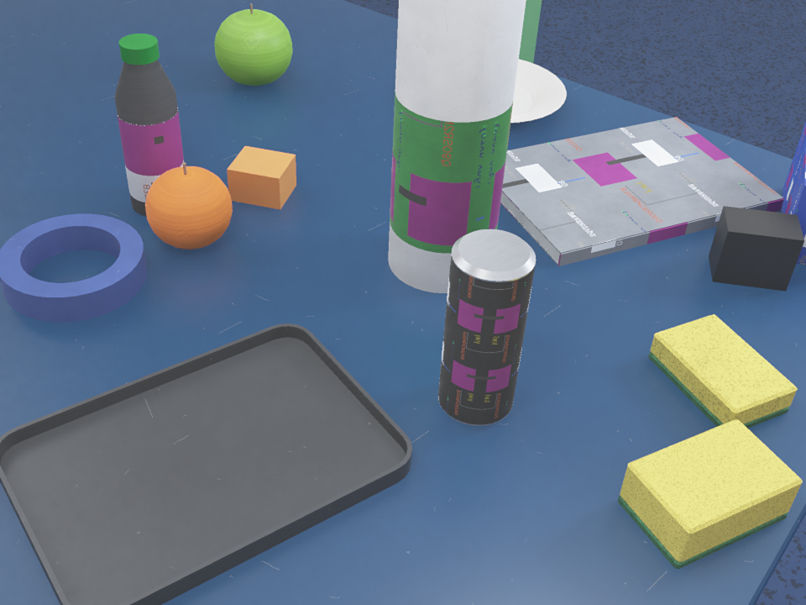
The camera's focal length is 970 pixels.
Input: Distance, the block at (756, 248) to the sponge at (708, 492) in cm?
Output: 27.4 cm
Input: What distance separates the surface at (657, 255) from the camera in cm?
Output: 84.0 cm
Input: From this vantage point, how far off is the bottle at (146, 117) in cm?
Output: 79.1 cm
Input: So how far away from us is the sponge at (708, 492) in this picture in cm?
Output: 58.8 cm
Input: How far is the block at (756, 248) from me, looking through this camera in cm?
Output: 78.8 cm
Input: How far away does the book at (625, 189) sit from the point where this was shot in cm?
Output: 89.6 cm
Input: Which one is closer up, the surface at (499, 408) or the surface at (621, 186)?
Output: the surface at (499, 408)
